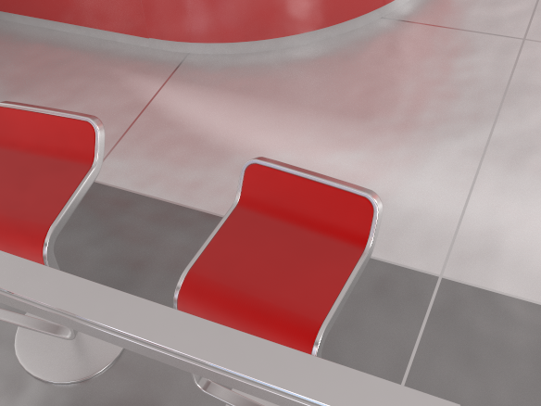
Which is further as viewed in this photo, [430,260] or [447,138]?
[447,138]

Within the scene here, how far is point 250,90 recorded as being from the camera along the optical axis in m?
3.80

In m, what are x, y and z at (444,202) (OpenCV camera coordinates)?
(0.66, 0.00, 3.23)

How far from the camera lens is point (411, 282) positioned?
2.98m

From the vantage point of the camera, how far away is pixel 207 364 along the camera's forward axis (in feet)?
5.29

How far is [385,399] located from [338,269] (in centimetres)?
58

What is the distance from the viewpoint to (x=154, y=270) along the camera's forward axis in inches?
122

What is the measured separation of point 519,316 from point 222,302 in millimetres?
1238

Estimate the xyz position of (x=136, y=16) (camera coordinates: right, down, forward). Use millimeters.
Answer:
(-654, -913, 3937)

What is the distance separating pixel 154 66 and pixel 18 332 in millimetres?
2490

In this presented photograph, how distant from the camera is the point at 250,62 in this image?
3957mm

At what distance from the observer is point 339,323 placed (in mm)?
2872

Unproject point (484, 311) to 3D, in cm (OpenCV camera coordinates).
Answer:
(71, 36, 287)

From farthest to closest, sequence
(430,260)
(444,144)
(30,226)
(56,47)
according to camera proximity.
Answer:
(56,47) > (444,144) > (430,260) > (30,226)

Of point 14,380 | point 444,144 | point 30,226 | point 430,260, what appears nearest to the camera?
point 14,380

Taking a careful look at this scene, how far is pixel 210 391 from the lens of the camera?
1.57m

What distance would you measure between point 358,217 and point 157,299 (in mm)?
1120

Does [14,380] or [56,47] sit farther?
[56,47]

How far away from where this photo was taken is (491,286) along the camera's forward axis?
2.94 m

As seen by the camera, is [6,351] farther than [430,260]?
No

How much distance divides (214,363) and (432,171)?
1.94 metres

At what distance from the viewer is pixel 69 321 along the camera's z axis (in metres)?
1.70

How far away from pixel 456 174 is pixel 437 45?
0.87 meters
